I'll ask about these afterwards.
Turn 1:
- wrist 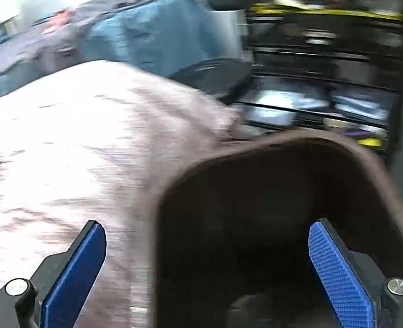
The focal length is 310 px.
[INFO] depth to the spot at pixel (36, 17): 2241 mm
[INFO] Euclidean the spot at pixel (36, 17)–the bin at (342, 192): 2829 mm
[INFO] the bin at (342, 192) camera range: 291 mm
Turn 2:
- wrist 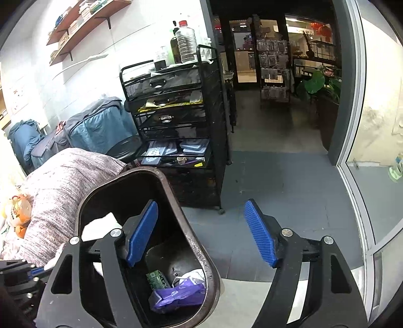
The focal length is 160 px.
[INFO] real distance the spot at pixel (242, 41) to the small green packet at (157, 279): 4067 mm
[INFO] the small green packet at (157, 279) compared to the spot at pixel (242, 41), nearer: the small green packet at (157, 279)
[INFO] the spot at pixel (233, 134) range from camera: 1725 mm
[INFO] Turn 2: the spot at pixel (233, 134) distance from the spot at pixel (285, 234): 1722 mm
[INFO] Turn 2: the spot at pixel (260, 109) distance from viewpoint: 2252 mm
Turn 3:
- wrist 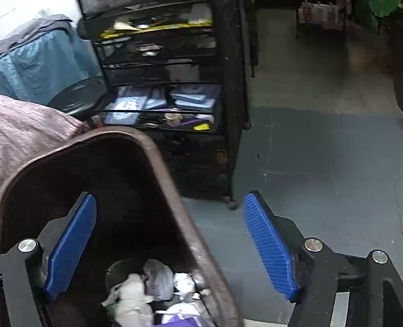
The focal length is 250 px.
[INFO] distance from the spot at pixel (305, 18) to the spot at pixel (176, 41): 2285 mm
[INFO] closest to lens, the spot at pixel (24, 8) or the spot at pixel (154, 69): the spot at pixel (154, 69)
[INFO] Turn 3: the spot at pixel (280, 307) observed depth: 677 mm
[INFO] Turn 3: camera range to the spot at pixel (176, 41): 539 mm
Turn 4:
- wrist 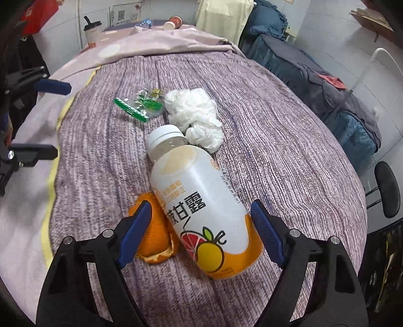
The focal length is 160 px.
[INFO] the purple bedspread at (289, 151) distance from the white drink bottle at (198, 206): 150 mm
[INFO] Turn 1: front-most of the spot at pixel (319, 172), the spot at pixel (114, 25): the spot at pixel (319, 172)
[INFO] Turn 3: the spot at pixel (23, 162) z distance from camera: 293 mm
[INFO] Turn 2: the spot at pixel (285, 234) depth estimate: 71 mm
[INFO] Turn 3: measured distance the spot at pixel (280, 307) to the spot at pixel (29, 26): 1487 mm
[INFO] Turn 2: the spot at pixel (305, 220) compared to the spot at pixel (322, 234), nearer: the spot at pixel (322, 234)
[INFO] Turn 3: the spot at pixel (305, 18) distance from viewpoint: 2119 mm
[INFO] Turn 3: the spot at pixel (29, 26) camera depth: 810 mm
